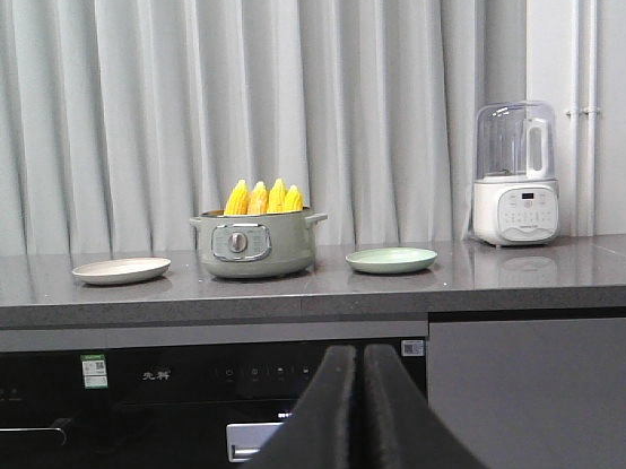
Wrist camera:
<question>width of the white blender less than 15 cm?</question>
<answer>No.</answer>
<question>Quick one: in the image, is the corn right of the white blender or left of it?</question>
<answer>Left.</answer>
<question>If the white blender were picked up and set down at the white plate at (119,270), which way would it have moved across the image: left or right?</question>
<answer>Left.</answer>
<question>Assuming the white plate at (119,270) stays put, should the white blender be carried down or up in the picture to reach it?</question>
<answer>Down.</answer>
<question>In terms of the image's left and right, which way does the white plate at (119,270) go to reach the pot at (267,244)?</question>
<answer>Right.</answer>
